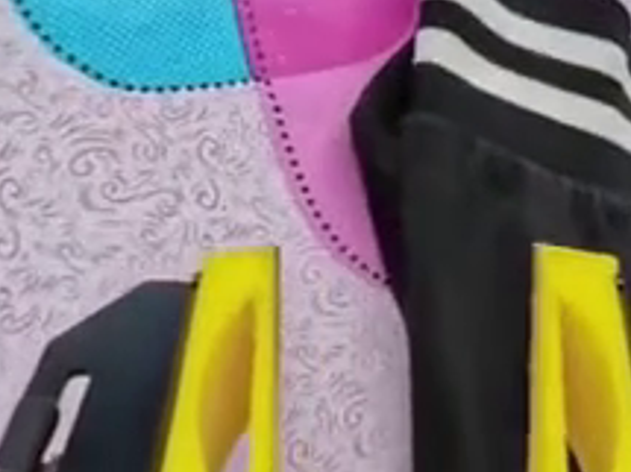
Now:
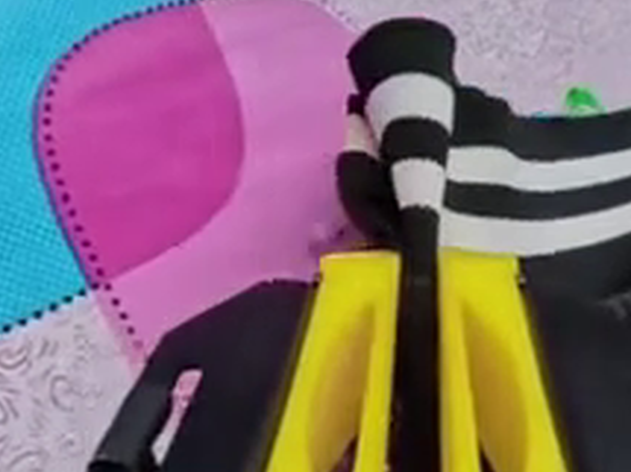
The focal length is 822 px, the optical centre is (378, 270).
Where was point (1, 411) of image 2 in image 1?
[153, 150]
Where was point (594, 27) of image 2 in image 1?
out of view
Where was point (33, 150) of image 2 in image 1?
out of view
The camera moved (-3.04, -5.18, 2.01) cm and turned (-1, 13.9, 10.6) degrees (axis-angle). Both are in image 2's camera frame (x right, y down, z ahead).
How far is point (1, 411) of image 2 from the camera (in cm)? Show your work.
In image 1: (153, 150)
Lens distortion: too large to triangulate
Depth ≈ 17.5 cm
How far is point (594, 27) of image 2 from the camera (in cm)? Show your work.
In image 1: out of view, so can't triangulate
Depth ≈ 47.5 cm
